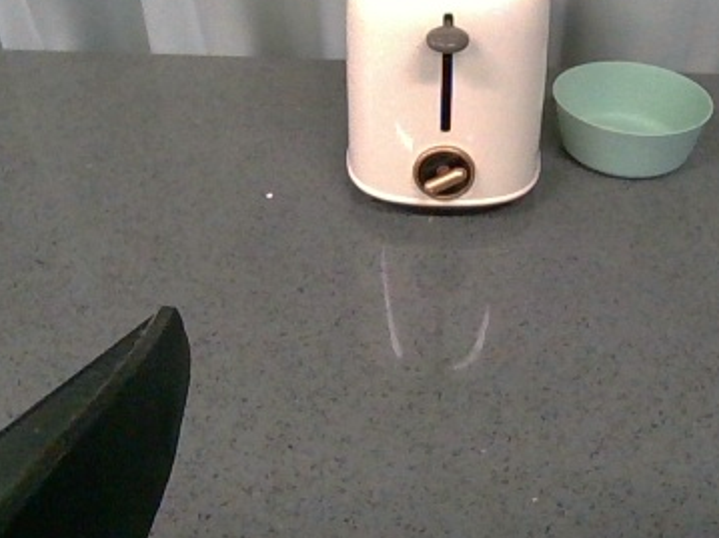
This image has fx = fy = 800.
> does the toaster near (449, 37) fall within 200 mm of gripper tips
No
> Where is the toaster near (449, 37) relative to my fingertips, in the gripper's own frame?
Right 4 mm, down 91 mm and forward 354 mm
